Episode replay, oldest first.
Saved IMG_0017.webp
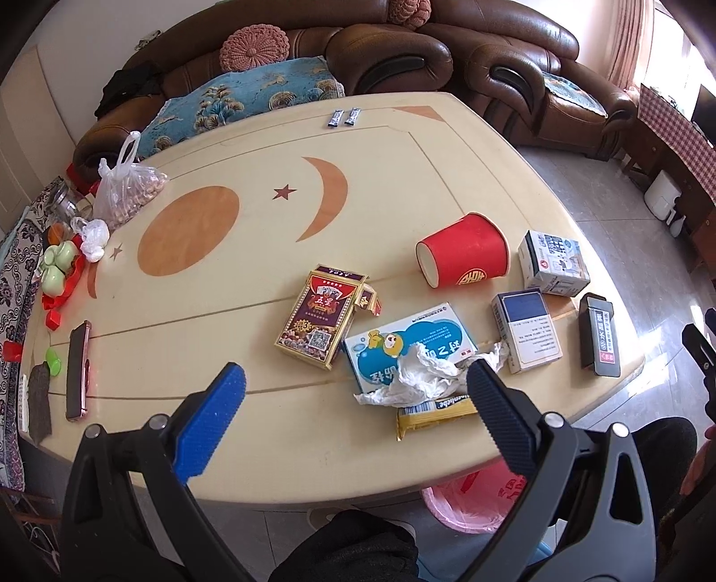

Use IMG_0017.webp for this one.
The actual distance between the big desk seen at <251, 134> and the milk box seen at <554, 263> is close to 631 mm.
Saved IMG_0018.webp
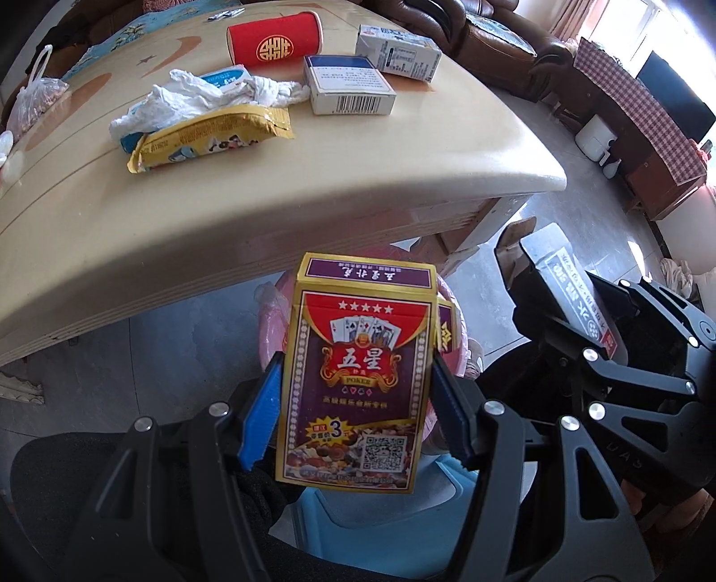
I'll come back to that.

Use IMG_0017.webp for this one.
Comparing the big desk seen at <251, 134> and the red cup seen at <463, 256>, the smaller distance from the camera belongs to the red cup.
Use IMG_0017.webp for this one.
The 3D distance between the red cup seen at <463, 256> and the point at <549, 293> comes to 137 mm.
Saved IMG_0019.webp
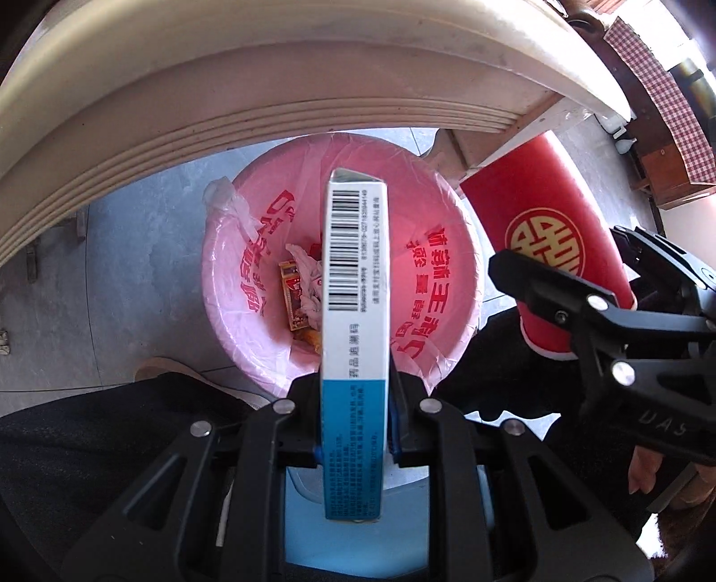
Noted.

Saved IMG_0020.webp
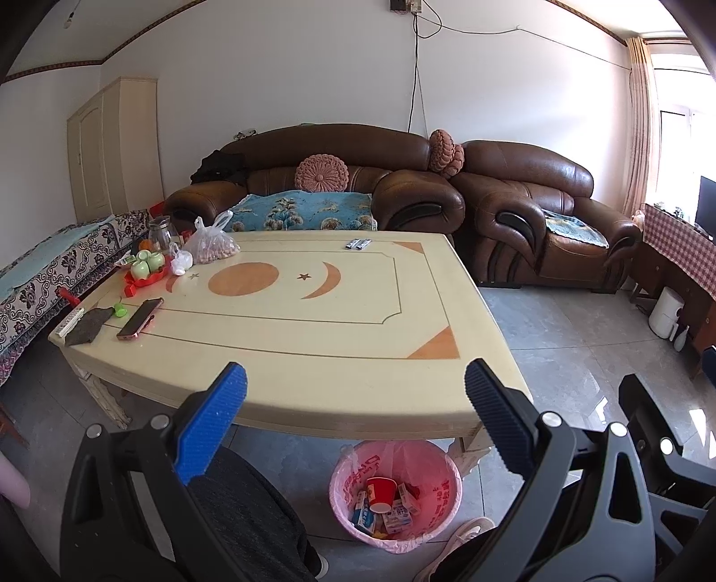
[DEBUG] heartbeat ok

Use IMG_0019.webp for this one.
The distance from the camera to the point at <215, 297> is 194 mm.
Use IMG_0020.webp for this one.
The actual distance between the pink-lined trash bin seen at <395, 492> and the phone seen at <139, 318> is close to 783 mm.
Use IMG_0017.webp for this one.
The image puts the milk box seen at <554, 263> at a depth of 256 mm.
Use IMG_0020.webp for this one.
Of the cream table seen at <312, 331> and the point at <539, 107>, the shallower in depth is the cream table seen at <312, 331>.
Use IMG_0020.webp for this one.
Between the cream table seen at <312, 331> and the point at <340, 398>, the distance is 173 mm.
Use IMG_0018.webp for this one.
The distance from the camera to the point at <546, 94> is 1324 mm.
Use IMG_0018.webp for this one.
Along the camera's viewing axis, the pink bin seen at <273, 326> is 317 mm out.
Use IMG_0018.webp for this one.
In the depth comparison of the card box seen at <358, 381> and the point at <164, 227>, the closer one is the card box seen at <358, 381>.
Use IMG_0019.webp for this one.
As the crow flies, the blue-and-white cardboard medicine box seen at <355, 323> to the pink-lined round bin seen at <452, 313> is 221 mm.
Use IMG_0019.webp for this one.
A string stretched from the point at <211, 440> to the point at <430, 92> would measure 191 mm.
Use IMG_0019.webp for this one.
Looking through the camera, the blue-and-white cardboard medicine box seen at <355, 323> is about 74 mm away.
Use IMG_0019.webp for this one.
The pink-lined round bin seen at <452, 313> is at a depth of 272 mm.
